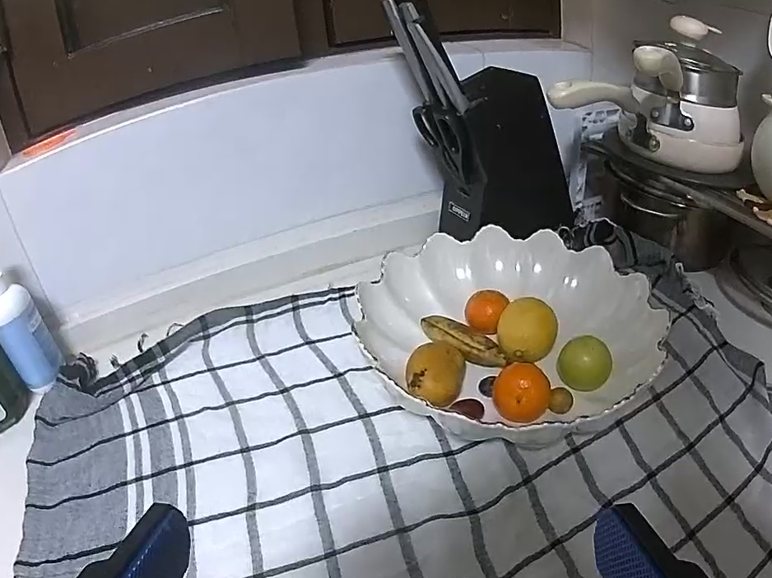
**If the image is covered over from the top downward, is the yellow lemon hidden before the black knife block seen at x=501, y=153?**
no

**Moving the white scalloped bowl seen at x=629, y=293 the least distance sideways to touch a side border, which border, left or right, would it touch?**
right

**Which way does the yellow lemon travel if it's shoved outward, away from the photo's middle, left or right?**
right

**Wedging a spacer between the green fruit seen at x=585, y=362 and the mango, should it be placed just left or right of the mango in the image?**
right

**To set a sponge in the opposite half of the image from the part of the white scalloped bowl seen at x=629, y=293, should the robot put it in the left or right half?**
left

